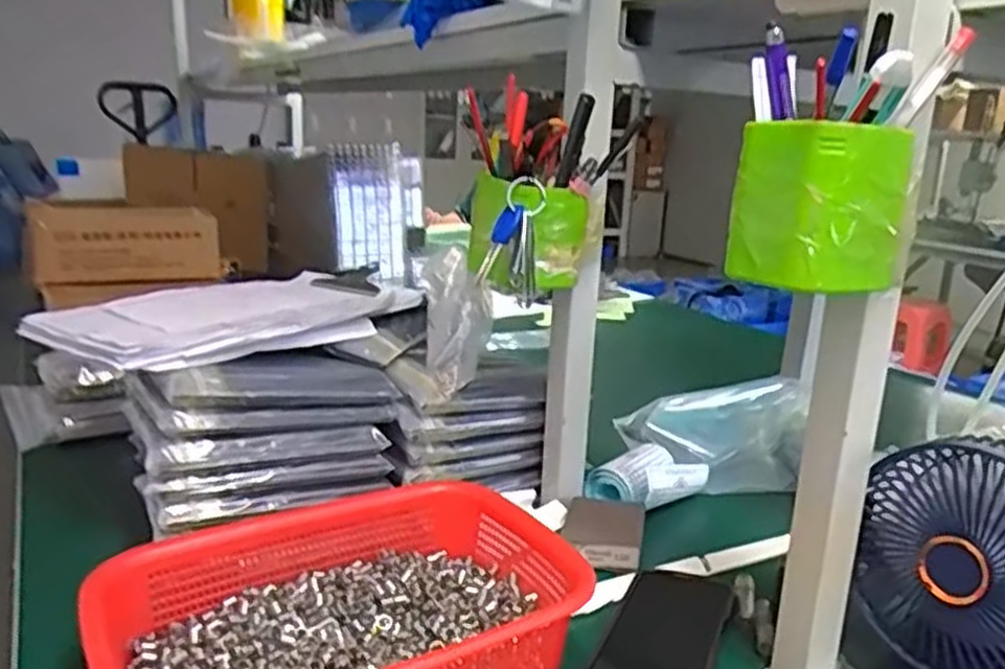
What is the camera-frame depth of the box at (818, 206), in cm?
42.5
